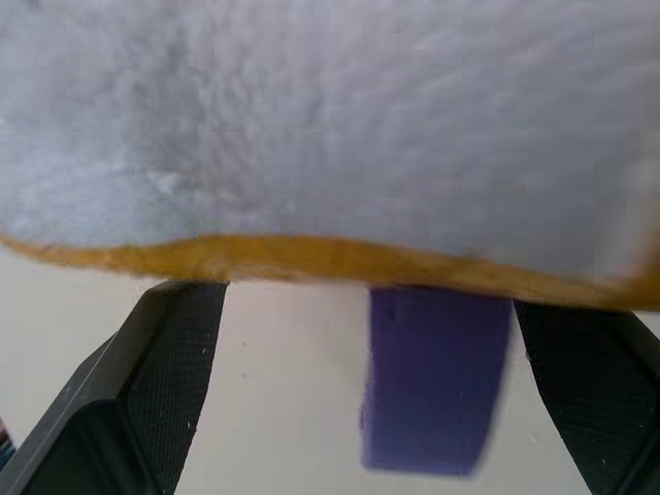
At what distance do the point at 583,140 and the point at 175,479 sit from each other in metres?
0.087

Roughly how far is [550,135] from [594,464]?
5.5 centimetres

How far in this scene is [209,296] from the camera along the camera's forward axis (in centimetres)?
8.2

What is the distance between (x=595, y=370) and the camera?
0.226 feet

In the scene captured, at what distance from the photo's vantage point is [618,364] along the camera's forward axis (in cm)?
6.4

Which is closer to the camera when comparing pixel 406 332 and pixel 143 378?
pixel 143 378

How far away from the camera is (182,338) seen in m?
0.072

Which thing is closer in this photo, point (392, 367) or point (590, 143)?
point (590, 143)

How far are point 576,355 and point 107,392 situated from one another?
7.8 centimetres

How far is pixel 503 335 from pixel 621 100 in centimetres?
4.7

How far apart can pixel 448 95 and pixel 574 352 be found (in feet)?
0.169

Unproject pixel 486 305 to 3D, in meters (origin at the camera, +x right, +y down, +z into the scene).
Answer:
(0.032, 0.012, 0.084)

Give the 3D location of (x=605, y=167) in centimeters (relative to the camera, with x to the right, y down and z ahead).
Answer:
(4.2, -1.2, 6.1)

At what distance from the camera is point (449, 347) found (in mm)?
84

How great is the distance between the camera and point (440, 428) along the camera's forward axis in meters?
0.082

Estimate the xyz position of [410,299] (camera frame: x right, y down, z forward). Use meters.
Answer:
(0.017, 0.011, 0.084)

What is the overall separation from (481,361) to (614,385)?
24mm

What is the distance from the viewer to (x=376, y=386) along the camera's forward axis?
0.083 meters

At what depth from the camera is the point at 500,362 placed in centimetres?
8.4

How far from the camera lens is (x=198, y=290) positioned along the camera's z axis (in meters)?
0.076

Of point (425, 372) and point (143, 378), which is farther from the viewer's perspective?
point (425, 372)
